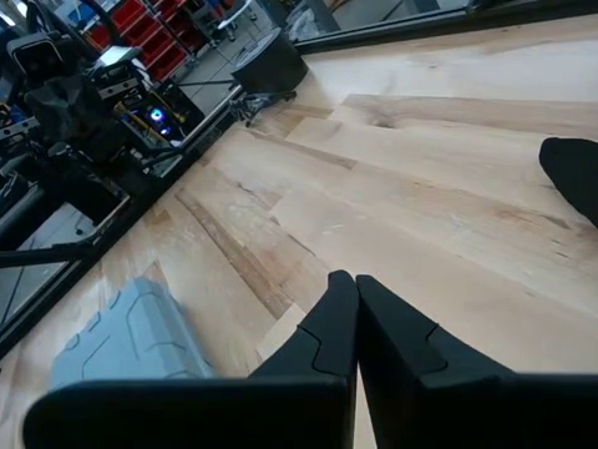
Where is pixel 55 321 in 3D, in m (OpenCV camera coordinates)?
(-0.369, 0.147, 0.631)

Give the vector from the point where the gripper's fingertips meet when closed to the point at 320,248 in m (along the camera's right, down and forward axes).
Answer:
(0.001, 0.000, 0.218)

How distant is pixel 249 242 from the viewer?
410mm

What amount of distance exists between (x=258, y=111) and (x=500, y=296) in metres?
0.54

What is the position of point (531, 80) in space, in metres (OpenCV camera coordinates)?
(0.176, -0.109, 0.295)

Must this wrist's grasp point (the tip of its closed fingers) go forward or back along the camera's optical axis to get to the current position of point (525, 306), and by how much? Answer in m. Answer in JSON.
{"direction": "forward", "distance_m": 0.082}

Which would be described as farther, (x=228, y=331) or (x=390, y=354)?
(x=228, y=331)

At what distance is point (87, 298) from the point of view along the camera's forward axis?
1.975 feet

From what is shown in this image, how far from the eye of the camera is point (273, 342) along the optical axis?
291 millimetres

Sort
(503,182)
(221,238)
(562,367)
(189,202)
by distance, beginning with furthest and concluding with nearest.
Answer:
(189,202)
(221,238)
(503,182)
(562,367)

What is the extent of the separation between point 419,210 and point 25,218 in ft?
3.63

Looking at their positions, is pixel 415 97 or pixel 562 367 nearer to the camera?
pixel 562 367

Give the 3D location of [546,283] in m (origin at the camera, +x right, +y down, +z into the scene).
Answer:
(0.122, 0.029, 0.191)

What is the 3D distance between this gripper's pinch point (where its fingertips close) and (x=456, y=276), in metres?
0.14

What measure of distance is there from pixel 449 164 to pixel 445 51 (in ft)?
0.59

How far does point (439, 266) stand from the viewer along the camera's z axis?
240 millimetres

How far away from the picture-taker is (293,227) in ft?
1.23

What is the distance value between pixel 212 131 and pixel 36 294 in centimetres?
41.7

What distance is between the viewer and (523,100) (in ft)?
0.94

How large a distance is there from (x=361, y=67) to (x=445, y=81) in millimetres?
177

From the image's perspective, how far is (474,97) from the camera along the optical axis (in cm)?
32.6

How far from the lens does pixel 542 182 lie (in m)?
0.23

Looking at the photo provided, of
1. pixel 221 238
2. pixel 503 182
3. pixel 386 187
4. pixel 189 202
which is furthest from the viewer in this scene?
pixel 189 202

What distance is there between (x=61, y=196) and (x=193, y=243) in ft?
2.50

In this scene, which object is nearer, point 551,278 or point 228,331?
point 551,278

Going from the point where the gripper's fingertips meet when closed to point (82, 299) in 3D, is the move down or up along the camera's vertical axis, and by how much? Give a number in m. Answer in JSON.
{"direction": "down", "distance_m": 0.093}

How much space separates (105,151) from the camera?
0.65m
